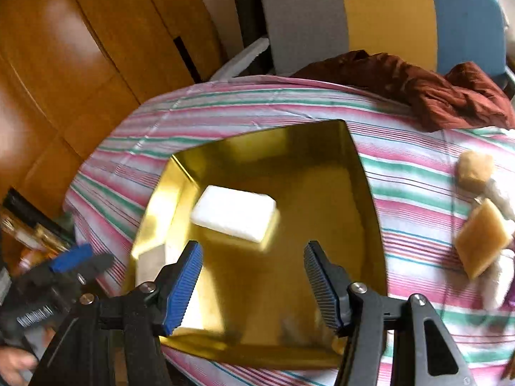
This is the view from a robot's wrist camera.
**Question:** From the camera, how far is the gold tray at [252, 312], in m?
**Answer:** 0.206 meters

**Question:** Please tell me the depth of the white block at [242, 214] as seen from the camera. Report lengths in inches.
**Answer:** 10.5 inches

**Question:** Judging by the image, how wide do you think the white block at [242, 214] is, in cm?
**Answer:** 6.1 centimeters

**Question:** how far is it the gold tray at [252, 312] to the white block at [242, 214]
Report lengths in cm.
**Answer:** 11.7 centimeters

